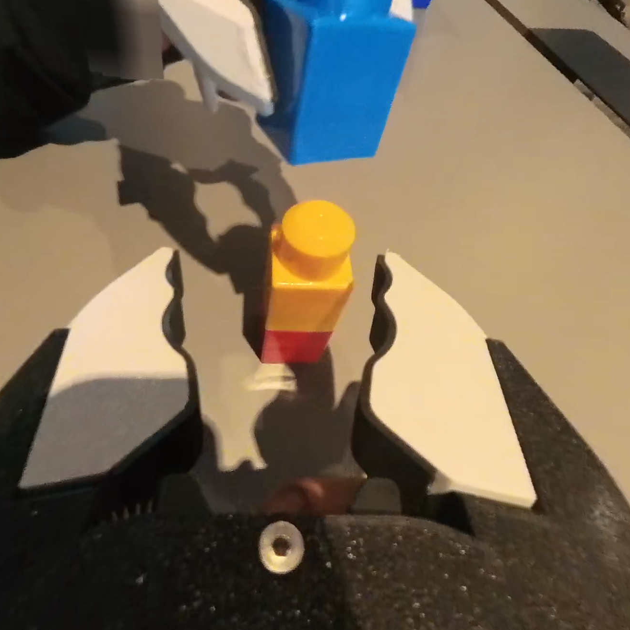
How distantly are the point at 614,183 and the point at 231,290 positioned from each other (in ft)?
1.098

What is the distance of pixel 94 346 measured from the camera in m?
0.080

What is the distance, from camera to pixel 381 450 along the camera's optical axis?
0.244 feet

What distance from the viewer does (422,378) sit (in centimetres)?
8.1

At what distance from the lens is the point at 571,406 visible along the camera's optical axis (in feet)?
0.754

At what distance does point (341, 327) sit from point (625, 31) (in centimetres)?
61.6

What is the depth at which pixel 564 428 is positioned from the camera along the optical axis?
0.246 ft

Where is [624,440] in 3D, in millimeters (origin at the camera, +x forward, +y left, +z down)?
(226, -158, 63)

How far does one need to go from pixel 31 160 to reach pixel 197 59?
21.2cm

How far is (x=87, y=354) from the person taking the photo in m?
0.078

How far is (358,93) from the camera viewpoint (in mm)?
103

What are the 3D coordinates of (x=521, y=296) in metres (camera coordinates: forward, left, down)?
(0.261, -0.129, -0.014)

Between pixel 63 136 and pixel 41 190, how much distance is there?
5.4cm

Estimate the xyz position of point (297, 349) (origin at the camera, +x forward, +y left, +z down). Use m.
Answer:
(0.192, 0.010, 0.016)

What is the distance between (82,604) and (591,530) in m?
0.066

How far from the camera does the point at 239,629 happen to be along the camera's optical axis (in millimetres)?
45

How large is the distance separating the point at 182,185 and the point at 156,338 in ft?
0.668

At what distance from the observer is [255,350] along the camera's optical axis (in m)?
0.209
